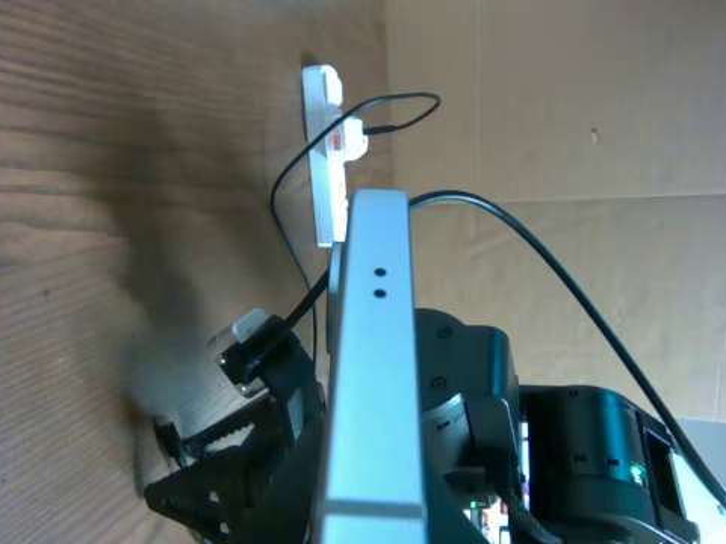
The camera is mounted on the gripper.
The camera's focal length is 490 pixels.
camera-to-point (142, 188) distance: 30.8 cm
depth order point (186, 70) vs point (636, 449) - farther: point (186, 70)
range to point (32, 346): 23.3 cm
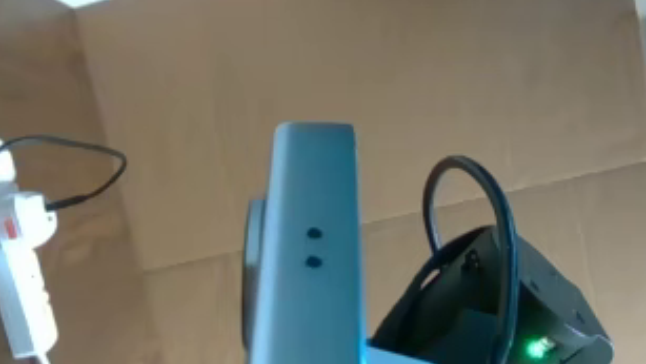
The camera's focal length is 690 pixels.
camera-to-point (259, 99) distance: 103.4 cm
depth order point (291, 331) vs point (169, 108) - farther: point (169, 108)
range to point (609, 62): 100.1 cm
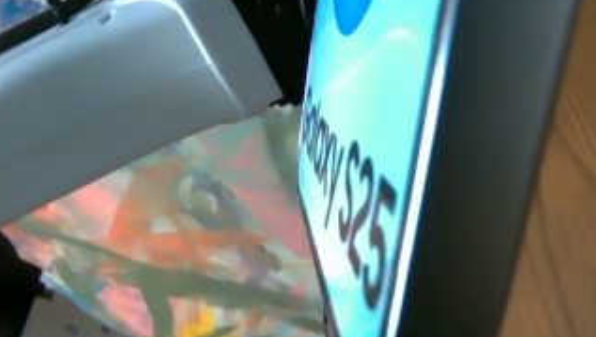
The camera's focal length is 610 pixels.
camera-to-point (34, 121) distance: 22.6 cm
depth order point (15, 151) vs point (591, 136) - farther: point (591, 136)
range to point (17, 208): 24.6 cm
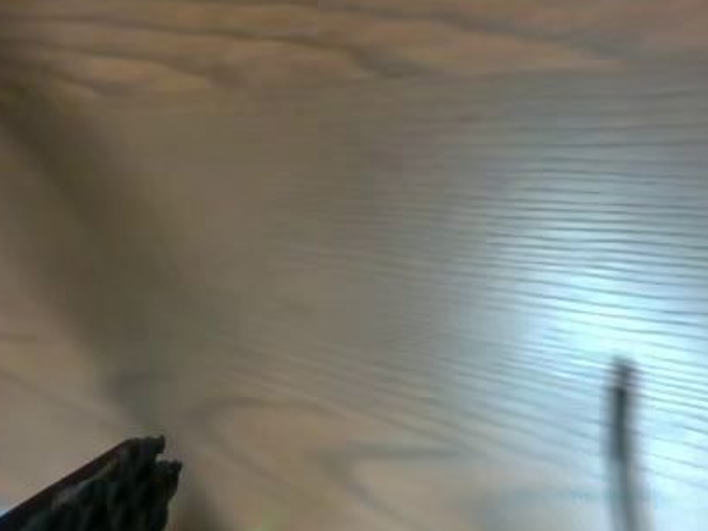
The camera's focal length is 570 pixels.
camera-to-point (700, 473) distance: 21.5 cm
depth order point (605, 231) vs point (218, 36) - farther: point (218, 36)
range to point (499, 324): 24.0 cm
